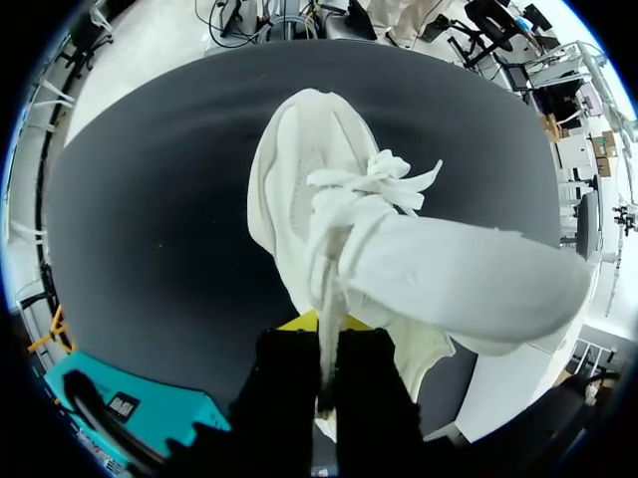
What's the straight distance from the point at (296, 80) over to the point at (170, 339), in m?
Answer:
Close to 0.317 m.
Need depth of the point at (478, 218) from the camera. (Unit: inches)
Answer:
About 8.5 in.
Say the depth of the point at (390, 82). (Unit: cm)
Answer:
Around 19.0 cm.
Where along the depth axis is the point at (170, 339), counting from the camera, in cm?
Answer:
Somewhere near 16.7 cm.
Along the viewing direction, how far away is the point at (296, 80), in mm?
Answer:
It's 175 mm away.
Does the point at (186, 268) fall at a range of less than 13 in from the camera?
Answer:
Yes
